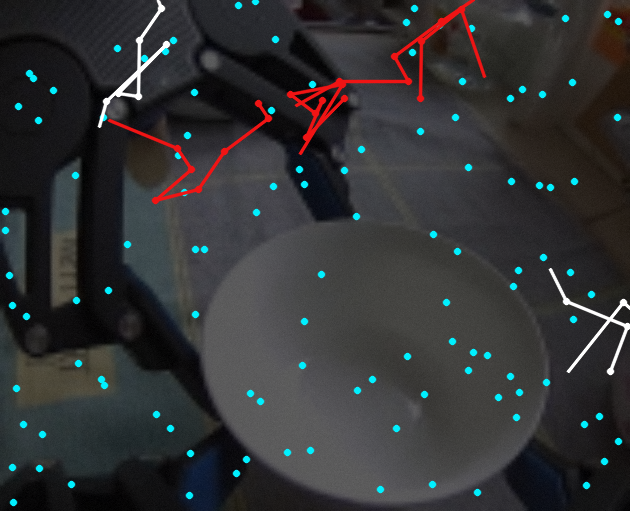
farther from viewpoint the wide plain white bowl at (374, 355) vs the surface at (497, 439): wide plain white bowl at (374, 355)
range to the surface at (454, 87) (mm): 534
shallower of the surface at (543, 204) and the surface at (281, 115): surface at (281, 115)
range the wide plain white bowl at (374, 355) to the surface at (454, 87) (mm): 451
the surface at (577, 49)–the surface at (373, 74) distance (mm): 215
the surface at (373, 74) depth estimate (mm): 509
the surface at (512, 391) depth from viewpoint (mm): 135
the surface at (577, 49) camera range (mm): 415
